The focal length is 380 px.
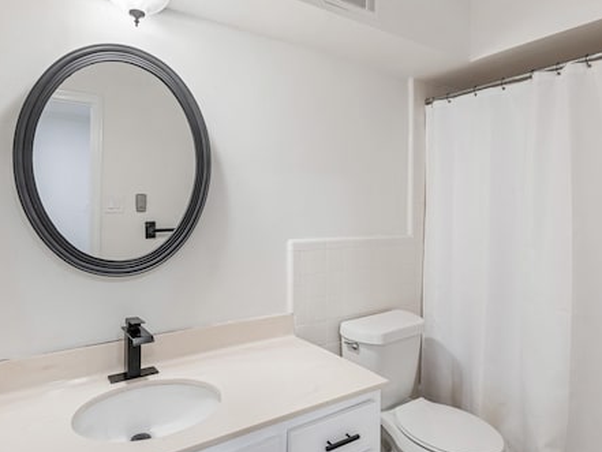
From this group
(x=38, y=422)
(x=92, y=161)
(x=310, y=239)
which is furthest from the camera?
(x=310, y=239)

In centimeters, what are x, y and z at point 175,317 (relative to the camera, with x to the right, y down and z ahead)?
(-47, 33, 138)

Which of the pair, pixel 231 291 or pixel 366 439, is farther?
pixel 231 291

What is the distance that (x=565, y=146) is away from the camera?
1652mm

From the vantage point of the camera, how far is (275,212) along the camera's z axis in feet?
5.33

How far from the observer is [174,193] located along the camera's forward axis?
1351mm

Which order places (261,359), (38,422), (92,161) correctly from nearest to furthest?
(38,422) < (92,161) < (261,359)

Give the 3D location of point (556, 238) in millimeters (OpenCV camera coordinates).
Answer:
(1050, 48, 1680)

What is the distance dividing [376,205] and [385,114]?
1.60 feet

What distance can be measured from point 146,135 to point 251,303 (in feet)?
2.54

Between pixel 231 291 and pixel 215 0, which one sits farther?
pixel 231 291

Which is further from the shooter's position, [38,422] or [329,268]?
[329,268]

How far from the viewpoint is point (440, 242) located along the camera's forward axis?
7.06 ft

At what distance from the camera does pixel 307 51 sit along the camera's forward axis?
170cm

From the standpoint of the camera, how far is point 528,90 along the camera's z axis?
5.84ft

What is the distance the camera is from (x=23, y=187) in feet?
3.50

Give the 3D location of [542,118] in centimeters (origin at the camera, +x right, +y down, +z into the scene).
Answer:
(104, -47, 173)

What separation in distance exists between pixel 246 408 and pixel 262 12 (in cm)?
132

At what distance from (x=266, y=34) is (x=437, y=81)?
116cm

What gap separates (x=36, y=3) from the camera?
3.55 feet

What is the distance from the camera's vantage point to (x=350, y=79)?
73.4 inches

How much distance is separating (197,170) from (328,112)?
73 cm

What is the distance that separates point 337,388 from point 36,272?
99 cm
